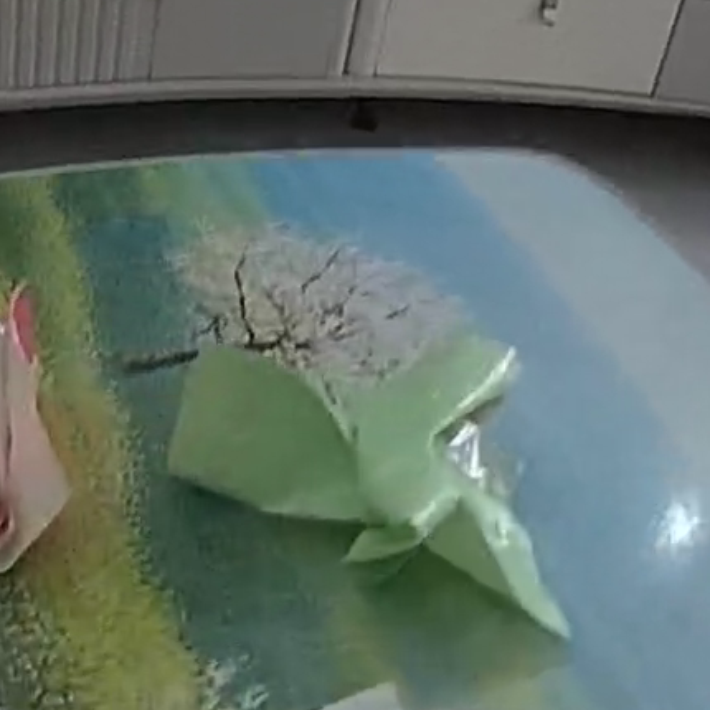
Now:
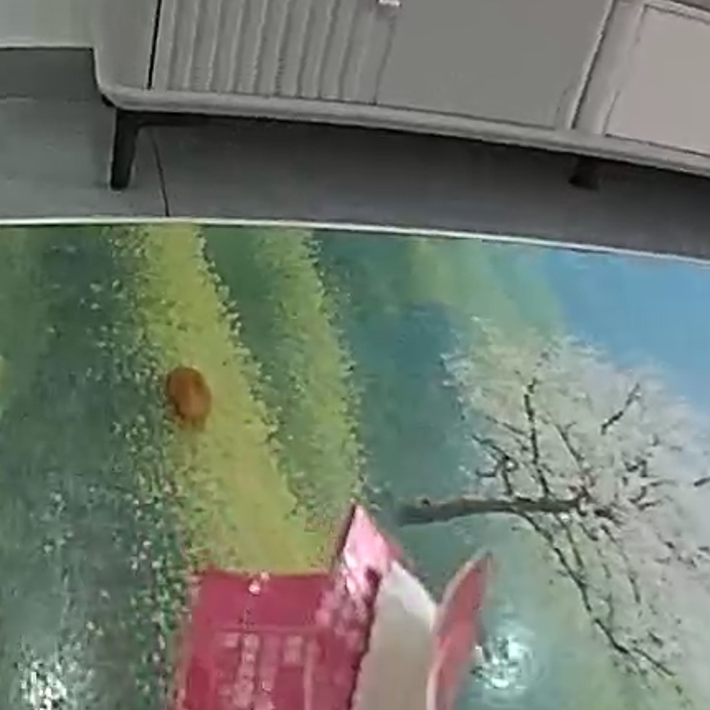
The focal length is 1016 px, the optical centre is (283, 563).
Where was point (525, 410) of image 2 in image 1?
[234, 281]
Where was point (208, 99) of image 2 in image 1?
out of view
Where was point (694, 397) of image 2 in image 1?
[389, 253]
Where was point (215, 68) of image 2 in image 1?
out of view
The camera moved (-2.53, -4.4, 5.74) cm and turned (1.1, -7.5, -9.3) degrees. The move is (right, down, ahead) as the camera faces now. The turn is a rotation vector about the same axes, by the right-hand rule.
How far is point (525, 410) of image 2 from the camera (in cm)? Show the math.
Match in image 1: (234, 281)
Lens distortion: too large to triangulate
Depth by eye ~ 27.5 cm
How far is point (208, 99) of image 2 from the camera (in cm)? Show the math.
Match in image 1: out of view, so can't triangulate
Depth by eye ~ 117.1 cm
